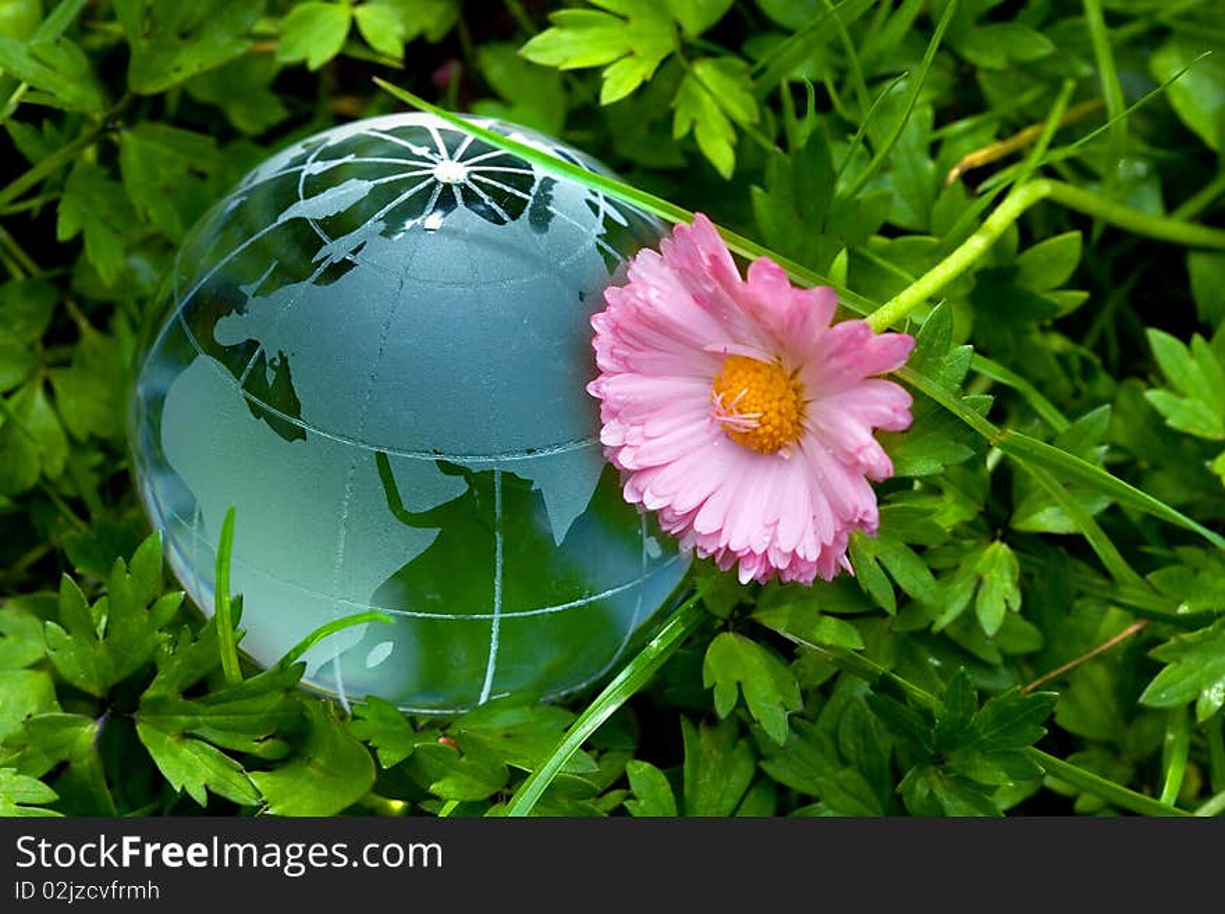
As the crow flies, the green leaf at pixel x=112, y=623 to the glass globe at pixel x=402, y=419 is 4.2 cm.
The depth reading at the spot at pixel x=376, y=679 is 21.8 cm.
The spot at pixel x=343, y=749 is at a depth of 22.1 cm.
